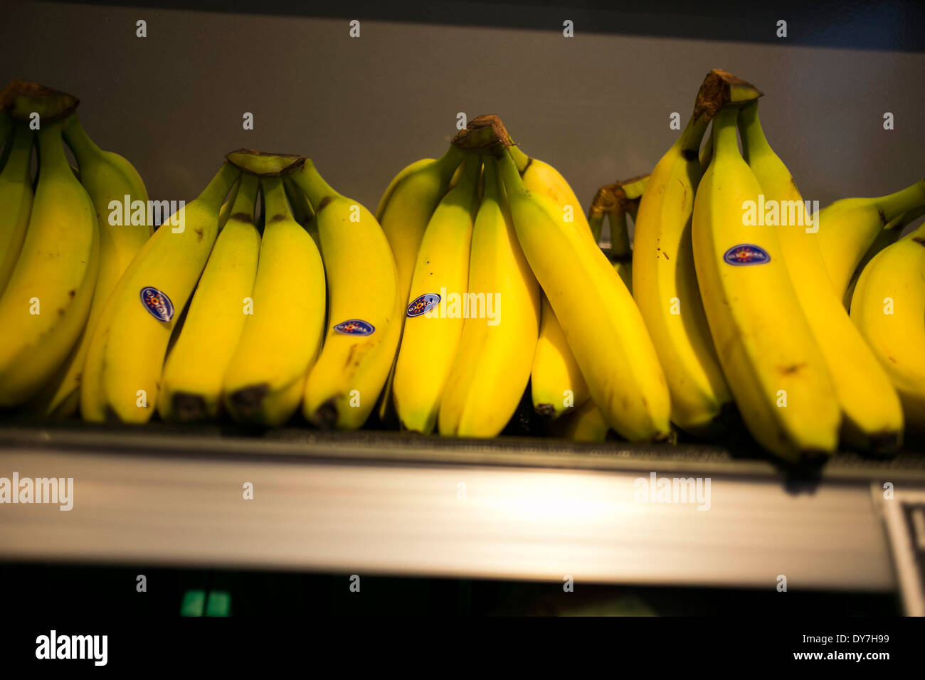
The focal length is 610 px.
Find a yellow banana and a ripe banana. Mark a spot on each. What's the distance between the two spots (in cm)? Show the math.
Yellow banana: pixel (677, 279), depth ≈ 33.9 cm
Ripe banana: pixel (759, 311), depth ≈ 28.4 cm
Gap across the image ≈ 2.8 cm
Depth gap = 33.9 − 28.4 = 5.5 cm
Total distance = √(gap across the image² + depth gap²) = √(2.8² + 5.5²) = 6.2 cm
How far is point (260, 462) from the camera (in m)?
0.25
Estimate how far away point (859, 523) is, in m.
0.25
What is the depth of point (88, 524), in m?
0.24
